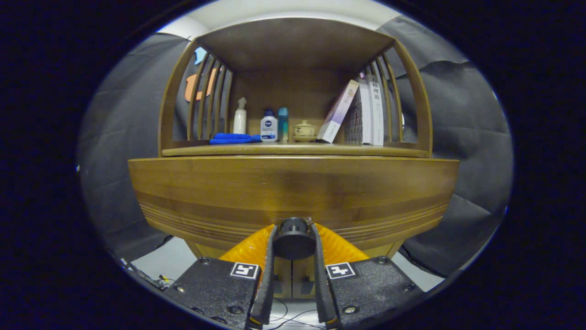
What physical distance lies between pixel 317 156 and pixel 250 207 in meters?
0.098

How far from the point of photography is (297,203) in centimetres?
15.7

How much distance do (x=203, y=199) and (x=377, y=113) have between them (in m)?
0.407

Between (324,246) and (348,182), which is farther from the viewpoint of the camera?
(348,182)

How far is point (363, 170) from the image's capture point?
150 millimetres

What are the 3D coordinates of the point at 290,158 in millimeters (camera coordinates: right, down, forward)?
(-6, -10, 146)

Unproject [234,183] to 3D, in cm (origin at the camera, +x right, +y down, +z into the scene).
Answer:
(-6.8, 2.0, 14.9)

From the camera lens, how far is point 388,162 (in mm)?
148

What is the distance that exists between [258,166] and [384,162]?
0.454 ft

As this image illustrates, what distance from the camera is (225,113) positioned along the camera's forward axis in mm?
462

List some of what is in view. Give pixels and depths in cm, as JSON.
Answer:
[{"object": "drawer", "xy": [293, 192], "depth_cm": 15.4}, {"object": "bottles", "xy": [268, 127], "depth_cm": 44.6}, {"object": "shelf", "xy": [293, 149], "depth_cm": 14.7}]

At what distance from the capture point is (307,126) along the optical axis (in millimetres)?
407

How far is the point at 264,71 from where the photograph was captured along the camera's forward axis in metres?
0.458

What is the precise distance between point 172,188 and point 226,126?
38.5 centimetres

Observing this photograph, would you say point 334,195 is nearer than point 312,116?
Yes

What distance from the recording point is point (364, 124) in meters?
0.329

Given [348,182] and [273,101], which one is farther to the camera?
[273,101]

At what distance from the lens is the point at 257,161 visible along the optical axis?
145 millimetres
